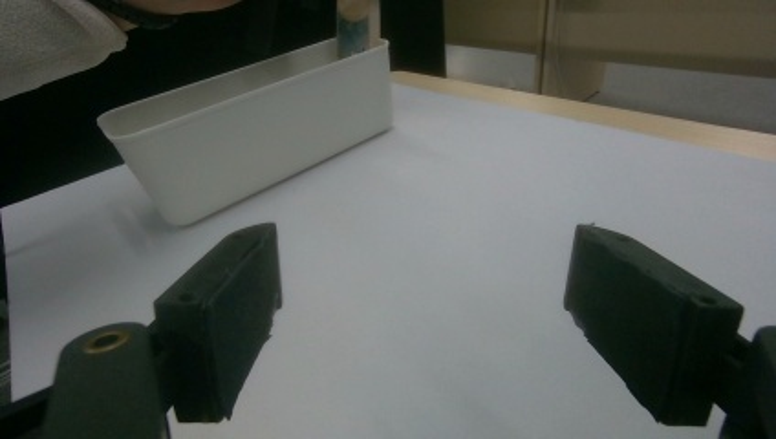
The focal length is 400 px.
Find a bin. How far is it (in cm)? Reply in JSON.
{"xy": [255, 138], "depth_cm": 35.6}
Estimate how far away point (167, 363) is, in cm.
6.4
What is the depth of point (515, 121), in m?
0.44
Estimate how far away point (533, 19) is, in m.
1.63
